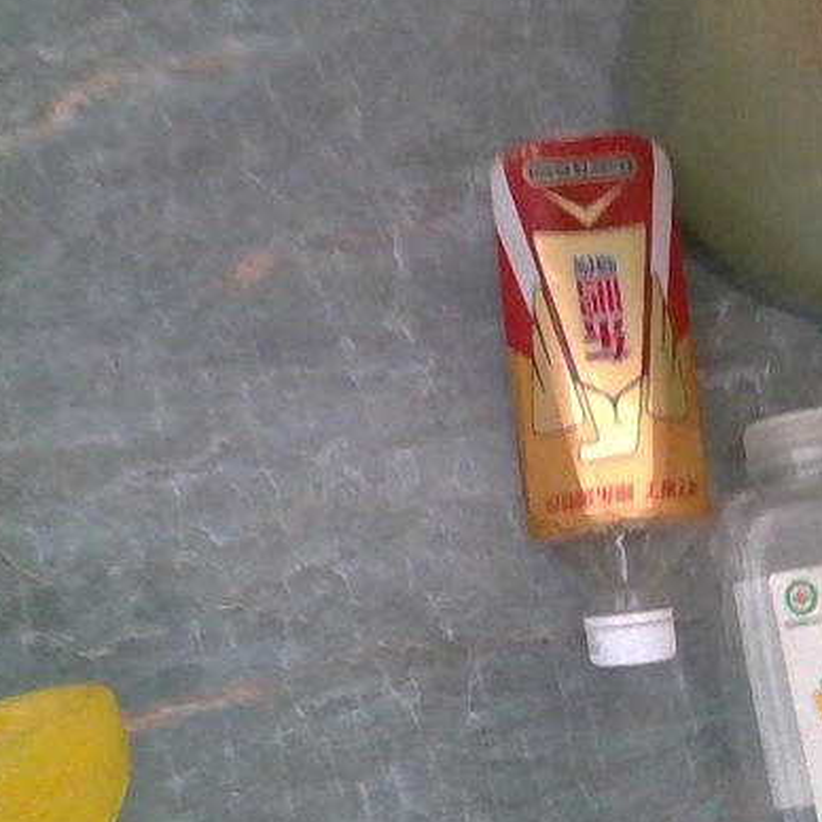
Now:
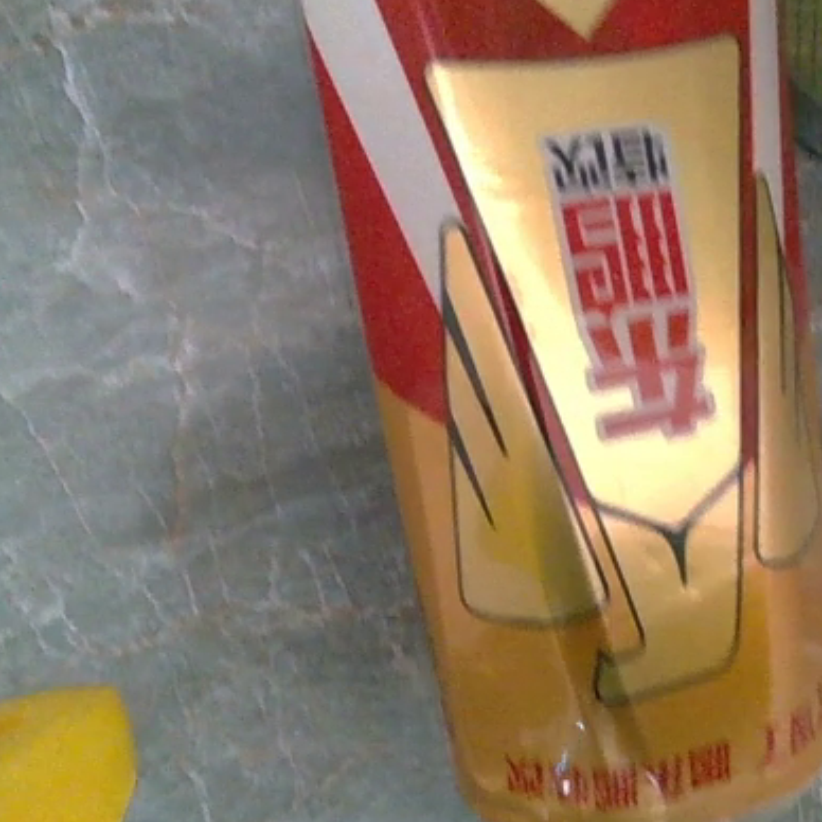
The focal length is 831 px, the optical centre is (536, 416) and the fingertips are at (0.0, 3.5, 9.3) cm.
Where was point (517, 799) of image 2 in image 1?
[549, 516]
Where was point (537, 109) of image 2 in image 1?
[570, 248]
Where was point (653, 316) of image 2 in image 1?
[608, 319]
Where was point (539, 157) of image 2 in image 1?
[569, 263]
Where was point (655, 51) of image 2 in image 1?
[614, 228]
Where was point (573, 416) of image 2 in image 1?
[576, 352]
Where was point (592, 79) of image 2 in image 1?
[590, 238]
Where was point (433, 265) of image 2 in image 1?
[530, 301]
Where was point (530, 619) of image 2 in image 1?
[555, 430]
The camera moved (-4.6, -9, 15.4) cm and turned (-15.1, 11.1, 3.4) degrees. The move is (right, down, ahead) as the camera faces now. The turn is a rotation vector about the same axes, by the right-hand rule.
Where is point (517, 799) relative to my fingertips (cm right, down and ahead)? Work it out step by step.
Match in image 1: (549, 516)
Lens distortion: small
Without the rotation = (549, 516) rotated by (15.1, -11.1, -3.4) degrees = (385, 299)
Parallax in y = 299 - 799 = -500 px
Pixels from centre = 299 - 416 = -117 px
Depth = (focal length · move down - pixels from centre · move ahead) / parallax = (831 · (-9) - (-117) · 15.4) / (-500) = (-7479 - (-1801.8)) / (-500) = -5677.2 / (-500) = 11.4 cm
Right of the camera = (x - centre x) · depth / focal length = (517 - 536) · 11.4 / 831 = -0.3 cm
Down from the camera = (y - centre y) · depth / focal length = (799 - 416) · 11.4 / 831 = 5.3 cm
From the fingertips = (right, down, depth) - fingertips = (-0.3, 5.3, 11.4) - (0.0, 3.5, 9.3) = (-0.3, 1.8, 2.1) cm
Between the fingers? no
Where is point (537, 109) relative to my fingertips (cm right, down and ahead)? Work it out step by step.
Match in image 1: (570, 248)
Lens distortion: small
Without the rotation = (570, 248) rotated by (15.1, -11.1, -3.4) degrees = (384, 0)
Parallax in x = 384 - 537 = -153 px
Pixels from centre = 384 - 536 = -152 px
Depth = (focal length · move right - pixels from centre · move ahead) / parallax = (831 · (-4.6) - (-152) · 15.4) / (-153) = (-3822.6 - (-2340.8)) / (-153) = -1481.8 / (-153) = 9.7 cm
Right of the camera = (x - centre x) · depth / focal length = (537 - 536) · 9.7 / 831 = 0.0 cm
Down from the camera = (y - centre y) · depth / focal length = (109 - 416) · 9.7 / 831 = -3.6 cm
From the fingertips = (right, down, depth) - fingertips = (0.0, -3.6, 9.7) - (0.0, 3.5, 9.3) = (0.0, -7.1, 0.4) cm
Between the fingers? no
